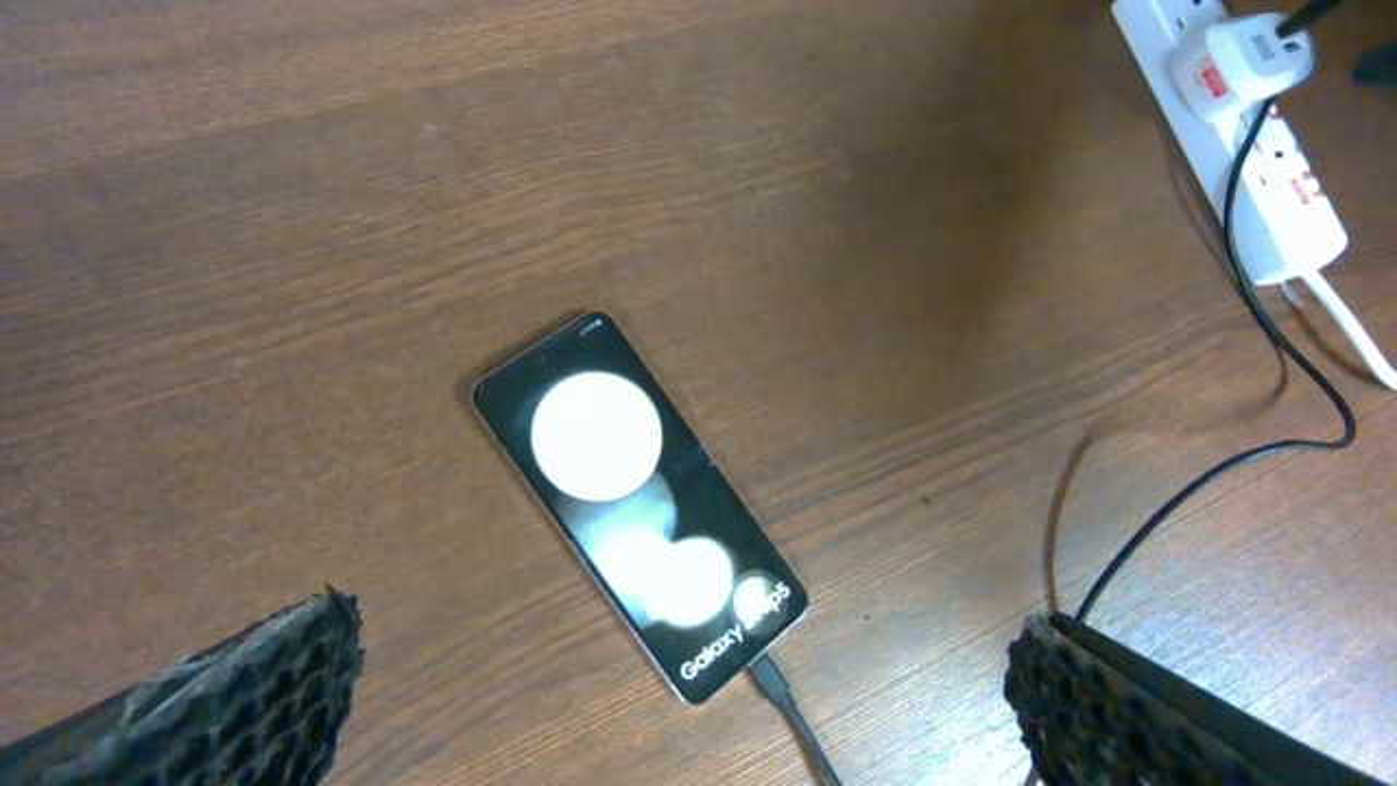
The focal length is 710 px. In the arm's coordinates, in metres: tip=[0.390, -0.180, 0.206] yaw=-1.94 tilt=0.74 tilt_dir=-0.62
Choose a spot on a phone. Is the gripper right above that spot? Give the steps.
Phone: at (690, 570)
Going straight down, the gripper lands at: (581, 601)
Error right in the picture ~ 0.046 m
Error up in the picture ~ 0.014 m
Picture right, in the arm's axes = (cos(yaw), sin(yaw)) = (cos(-1.94), sin(-1.94)) = (-0.361, -0.933)
Picture up, in the arm's axes = (-sin(yaw), cos(yaw)) = (0.933, -0.361)
Move = error right * picture right + error up * picture up = 0.046 * (-0.361, -0.933) + 0.014 * (0.933, -0.361) = (-0.004, -0.048) m
New position = tip + move = (0.390, -0.180) + (-0.004, -0.048) = (0.386, -0.228) m
Distance to move = sqrt((-0.004)**2 + (-0.048)**2) = 0.048 m
Lined up (within 0.02 m)? 0.048 >= 0.02, so no
